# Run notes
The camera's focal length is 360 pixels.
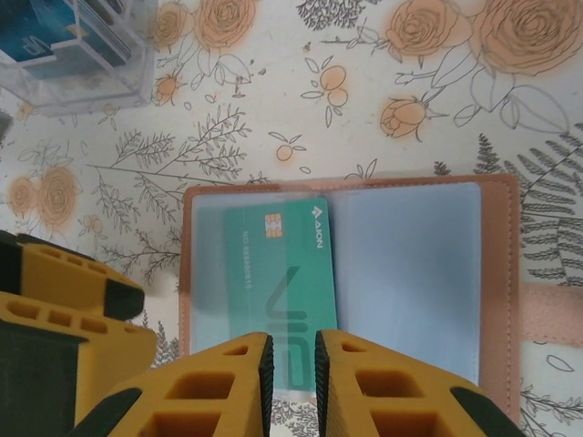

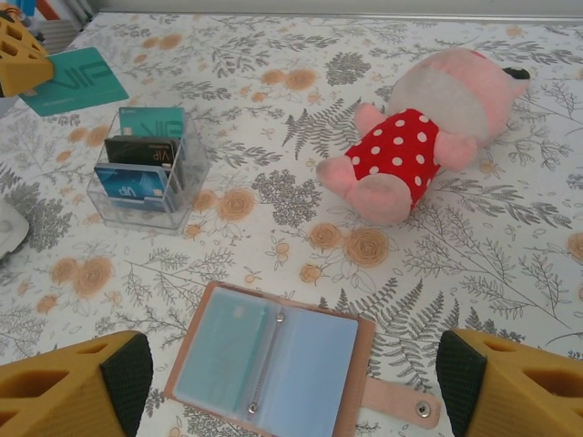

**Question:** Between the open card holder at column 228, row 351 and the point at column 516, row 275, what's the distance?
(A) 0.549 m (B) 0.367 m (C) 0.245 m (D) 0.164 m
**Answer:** C

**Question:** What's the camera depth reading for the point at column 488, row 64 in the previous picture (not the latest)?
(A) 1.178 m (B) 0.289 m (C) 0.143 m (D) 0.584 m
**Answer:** C

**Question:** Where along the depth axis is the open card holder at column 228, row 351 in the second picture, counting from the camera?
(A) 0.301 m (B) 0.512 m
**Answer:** A

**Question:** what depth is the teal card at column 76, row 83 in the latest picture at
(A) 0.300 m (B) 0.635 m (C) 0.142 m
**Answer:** A

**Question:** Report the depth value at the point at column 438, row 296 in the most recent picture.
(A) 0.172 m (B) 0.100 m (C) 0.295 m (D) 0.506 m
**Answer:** C

